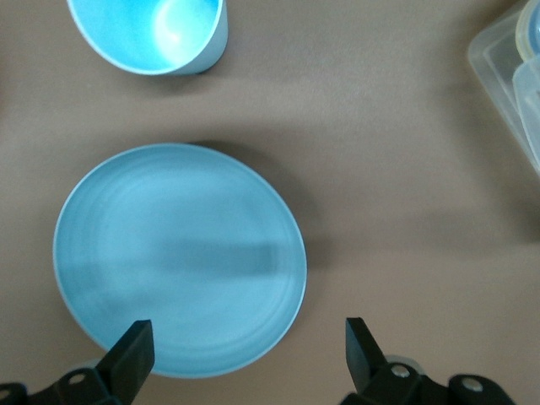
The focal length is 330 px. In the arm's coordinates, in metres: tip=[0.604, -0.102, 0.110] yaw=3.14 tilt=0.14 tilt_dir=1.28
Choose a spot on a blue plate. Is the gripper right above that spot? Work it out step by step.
Blue plate: pixel (180, 258)
Spot straight below the gripper: (263, 242)
Error right in the image ≈ -0.072 m
Error up in the image ≈ -0.015 m
Image right, in the arm's axes = (cos(yaw), sin(yaw)) = (cos(3.14), sin(3.14)) = (-1.000, 0.002)
Image up, in the arm's axes = (-sin(yaw), cos(yaw)) = (-0.002, -1.000)
Move = error right × image right + error up × image up = -0.072 × (-1.000, 0.002) + (-0.015) × (-0.002, -1.000) = (0.072, 0.015) m
New position = tip + move = (0.604, -0.102) + (0.072, 0.015) = (0.676, -0.087) m
Distance to move = √(0.072² + 0.015²) = 0.074 m
Lined up (within 0.02 m)? 0.074 ≥ 0.02, so no
